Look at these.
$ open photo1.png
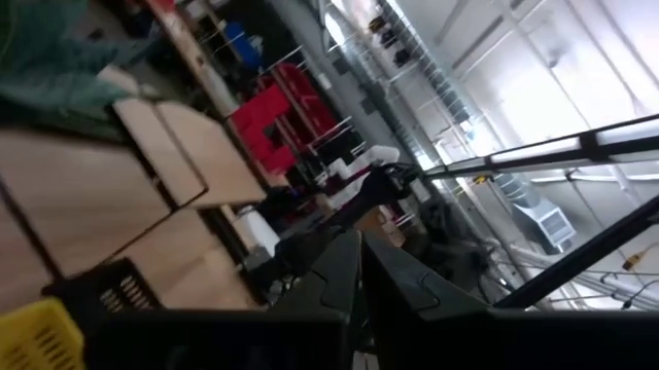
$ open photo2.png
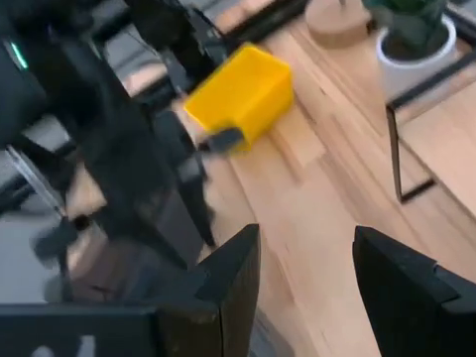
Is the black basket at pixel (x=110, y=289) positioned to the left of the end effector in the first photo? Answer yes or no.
yes
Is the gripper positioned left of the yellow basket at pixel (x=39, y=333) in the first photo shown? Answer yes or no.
no
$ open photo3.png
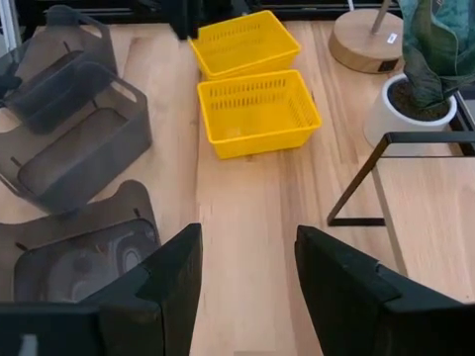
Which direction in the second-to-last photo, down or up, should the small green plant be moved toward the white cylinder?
down
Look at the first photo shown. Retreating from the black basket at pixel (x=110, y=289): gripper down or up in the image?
up
